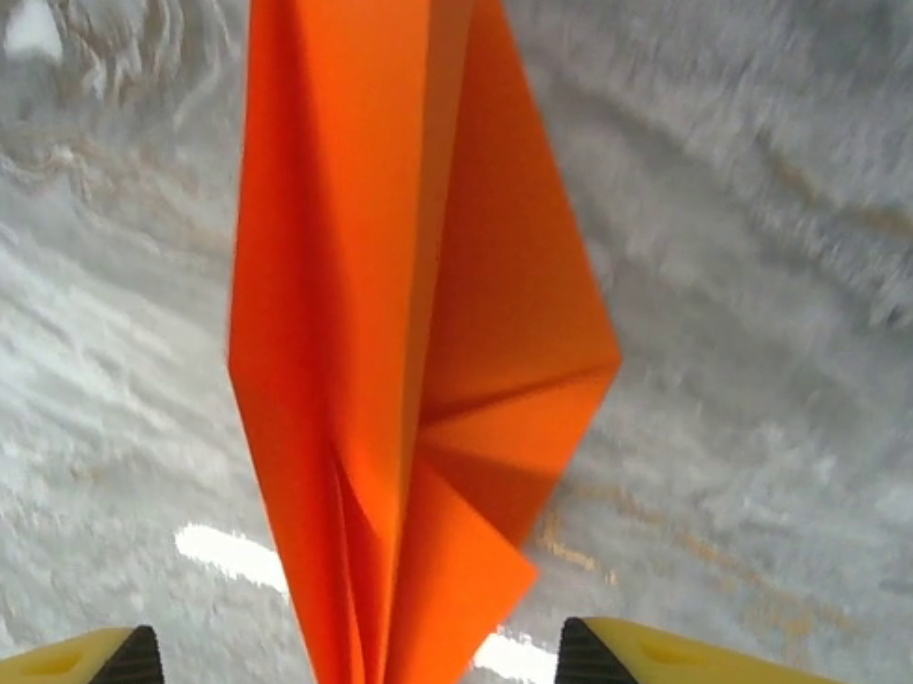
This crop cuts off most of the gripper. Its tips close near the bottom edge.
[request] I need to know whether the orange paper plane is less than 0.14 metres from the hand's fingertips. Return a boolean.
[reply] True
